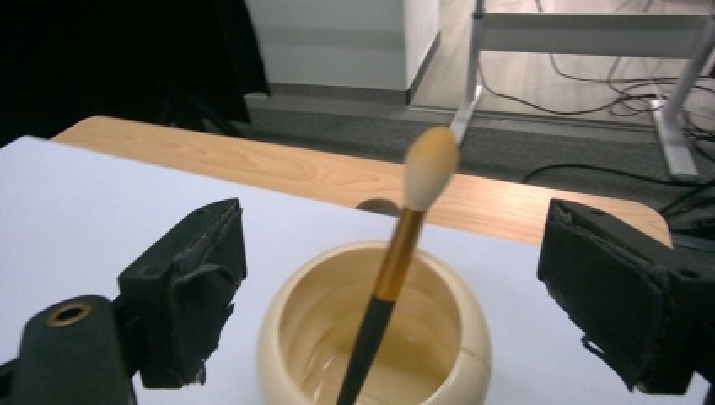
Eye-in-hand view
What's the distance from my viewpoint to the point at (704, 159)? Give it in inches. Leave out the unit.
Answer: 50.0
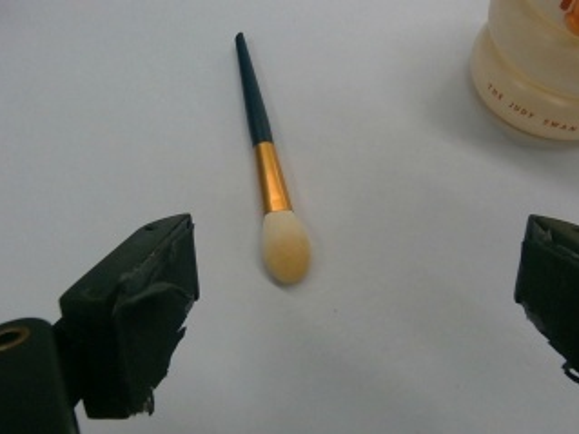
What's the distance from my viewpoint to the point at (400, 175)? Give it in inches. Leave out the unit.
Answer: 8.8
